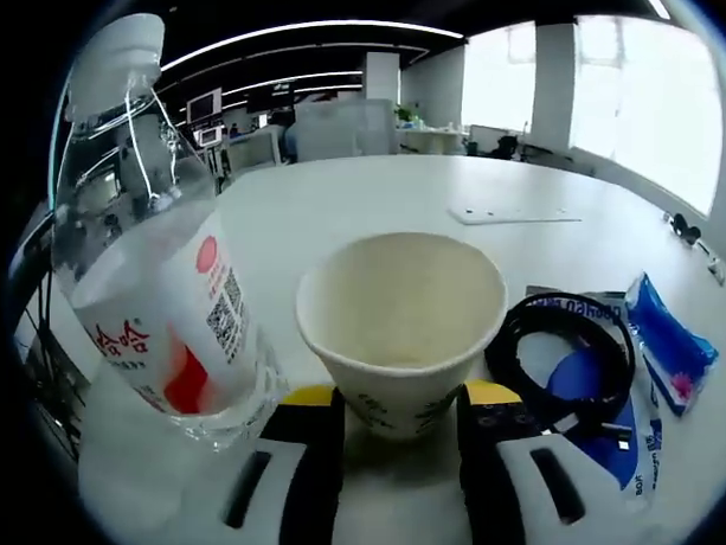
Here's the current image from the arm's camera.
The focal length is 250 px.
Any idea how far the white table at 380,193 is from the paper cup at 400,324 in cm?
about 34.4 cm

Which one is farther, camera-wise: the paper cup at 400,324 or the white table at 380,193?
the white table

Distance from camera to the spot at 468,120: does it exceed 700 cm? Write 1 for yes and 0 for no.
0

how far away is the spot at 235,111 from the camera in this shot
(in cm)
about 387.3 cm

Is the spot at 527,134 less than 100 cm away from where the picture was taken? Write 1 for yes and 0 for no.
0

